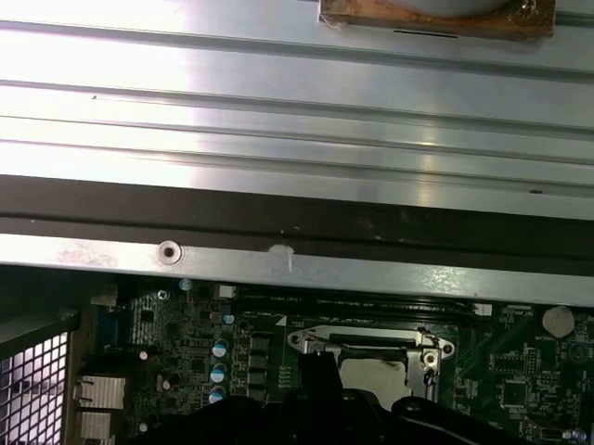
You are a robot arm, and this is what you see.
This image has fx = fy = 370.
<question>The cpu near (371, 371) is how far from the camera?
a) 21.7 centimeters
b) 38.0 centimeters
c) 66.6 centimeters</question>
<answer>a</answer>
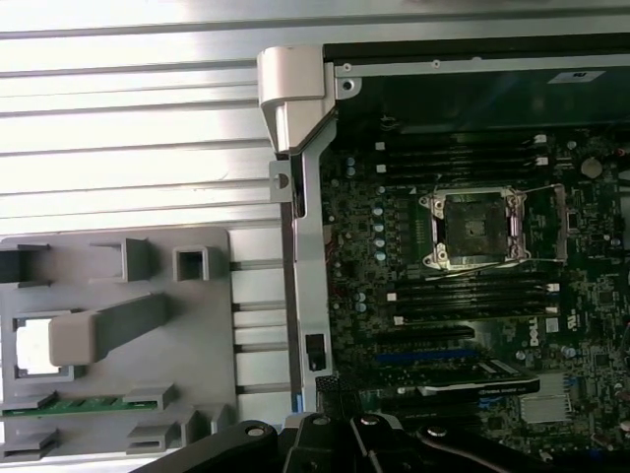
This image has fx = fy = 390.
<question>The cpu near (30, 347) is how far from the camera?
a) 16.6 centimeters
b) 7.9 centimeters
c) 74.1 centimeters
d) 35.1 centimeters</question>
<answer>d</answer>
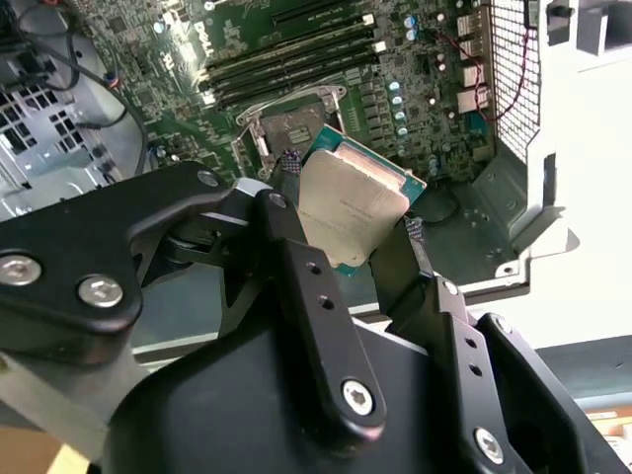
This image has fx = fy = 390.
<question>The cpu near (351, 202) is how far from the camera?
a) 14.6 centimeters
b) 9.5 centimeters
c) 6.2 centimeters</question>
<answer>a</answer>
